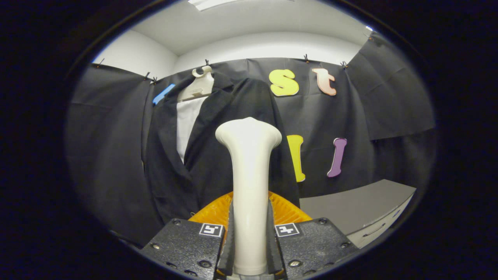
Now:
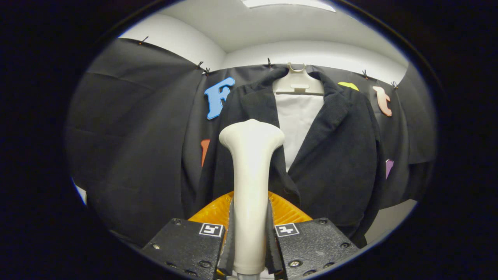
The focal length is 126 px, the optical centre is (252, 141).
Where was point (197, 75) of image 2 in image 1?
[146, 86]
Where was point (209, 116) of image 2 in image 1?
hidden
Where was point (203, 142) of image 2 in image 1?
hidden
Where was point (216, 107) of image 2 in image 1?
hidden
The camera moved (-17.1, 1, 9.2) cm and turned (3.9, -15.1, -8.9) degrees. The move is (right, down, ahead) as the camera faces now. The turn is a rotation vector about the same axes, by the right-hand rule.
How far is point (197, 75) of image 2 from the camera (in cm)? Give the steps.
Match in image 1: (146, 86)
Lens distortion: too large to triangulate
Depth by eye ≈ 86.4 cm
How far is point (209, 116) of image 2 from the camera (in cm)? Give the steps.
Match in image 1: hidden, so can't triangulate
Depth by eye ≈ 77.2 cm
